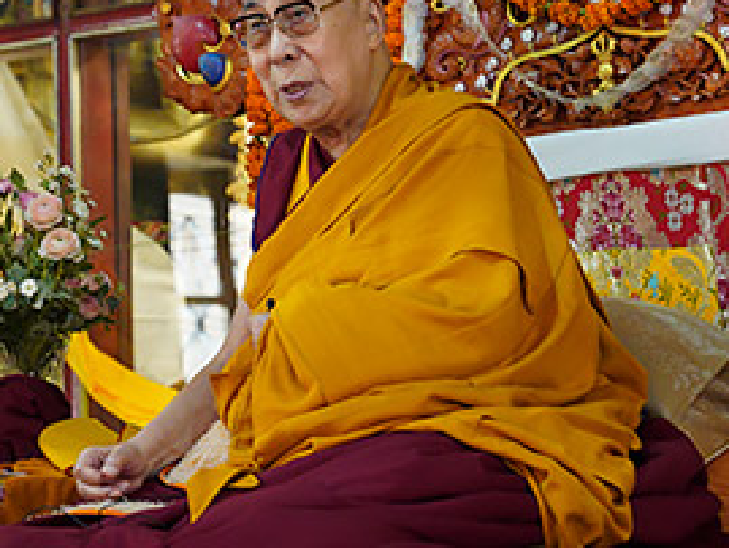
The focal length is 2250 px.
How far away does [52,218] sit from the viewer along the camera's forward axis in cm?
465

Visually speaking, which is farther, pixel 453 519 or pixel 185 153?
pixel 185 153

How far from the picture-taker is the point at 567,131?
4.11m

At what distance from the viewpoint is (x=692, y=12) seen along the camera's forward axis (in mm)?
3983

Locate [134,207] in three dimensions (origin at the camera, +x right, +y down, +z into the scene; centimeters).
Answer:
(-61, -18, 598)

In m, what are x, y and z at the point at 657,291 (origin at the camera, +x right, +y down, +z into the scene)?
(0.51, 0.03, 3.97)

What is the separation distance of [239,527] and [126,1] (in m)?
3.23

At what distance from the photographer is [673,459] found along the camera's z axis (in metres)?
3.35

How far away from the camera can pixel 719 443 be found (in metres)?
3.61

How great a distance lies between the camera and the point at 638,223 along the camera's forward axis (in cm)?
402

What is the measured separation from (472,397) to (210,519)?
411 mm

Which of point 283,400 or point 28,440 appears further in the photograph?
point 28,440

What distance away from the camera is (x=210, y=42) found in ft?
14.2

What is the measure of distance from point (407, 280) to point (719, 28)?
992mm

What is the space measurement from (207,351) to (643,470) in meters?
2.70

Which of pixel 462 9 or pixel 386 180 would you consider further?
pixel 462 9

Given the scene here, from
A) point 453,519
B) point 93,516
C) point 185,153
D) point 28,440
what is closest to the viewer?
point 453,519

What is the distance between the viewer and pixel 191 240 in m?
5.91

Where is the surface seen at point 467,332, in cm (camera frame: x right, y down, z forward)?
(14, 8, 319)

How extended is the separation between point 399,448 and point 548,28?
4.27ft

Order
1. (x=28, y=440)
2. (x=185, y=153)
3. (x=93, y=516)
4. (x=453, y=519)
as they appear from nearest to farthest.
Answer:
(x=453, y=519)
(x=93, y=516)
(x=28, y=440)
(x=185, y=153)

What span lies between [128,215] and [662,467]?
288 cm

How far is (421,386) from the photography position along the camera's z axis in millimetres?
3199
